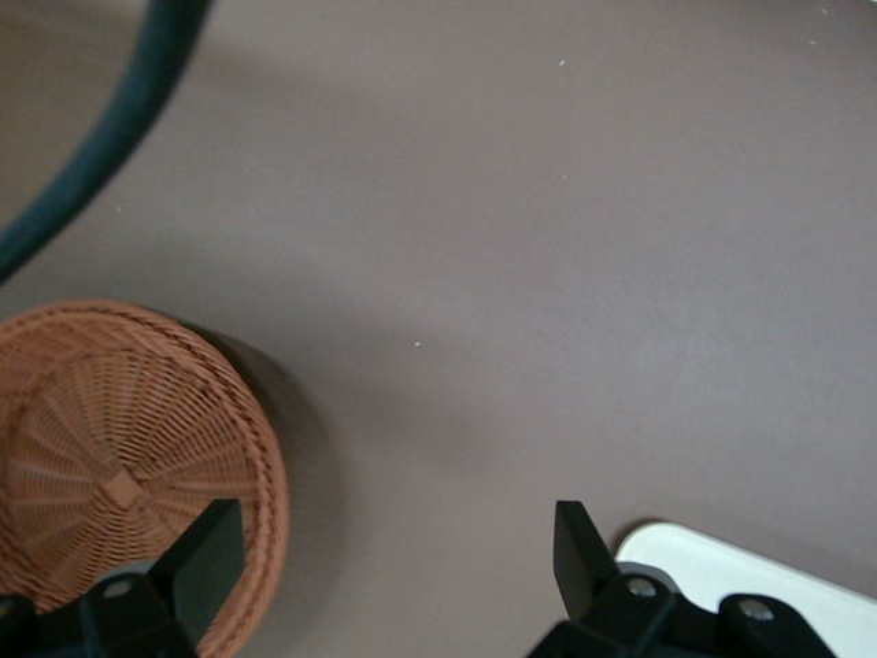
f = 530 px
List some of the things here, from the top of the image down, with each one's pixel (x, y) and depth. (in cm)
brown wicker basket: [119, 424]; 42.1 cm
white rectangular object: [706, 569]; 39.3 cm

